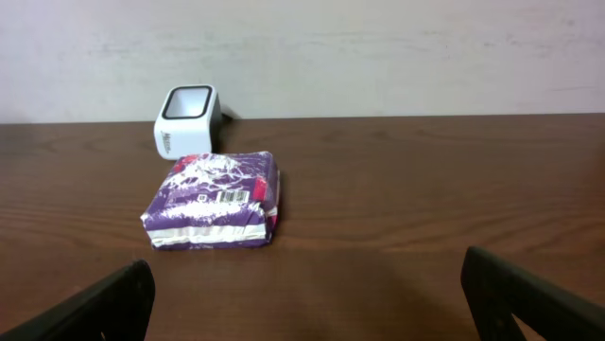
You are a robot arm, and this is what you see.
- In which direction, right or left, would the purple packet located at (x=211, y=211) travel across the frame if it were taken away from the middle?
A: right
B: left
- B
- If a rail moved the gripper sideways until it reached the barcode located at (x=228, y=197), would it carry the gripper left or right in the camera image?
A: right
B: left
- B
